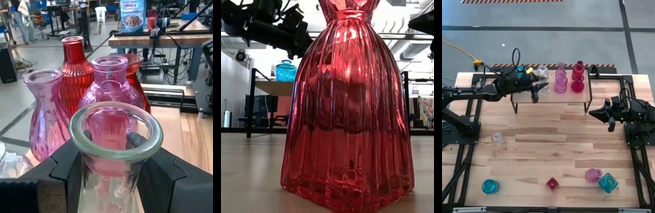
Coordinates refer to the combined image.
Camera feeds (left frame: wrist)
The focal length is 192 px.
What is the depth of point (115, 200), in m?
0.093
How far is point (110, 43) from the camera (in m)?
1.557
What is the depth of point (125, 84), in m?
0.160
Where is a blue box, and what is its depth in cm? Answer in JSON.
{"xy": [132, 15], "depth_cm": 160.2}
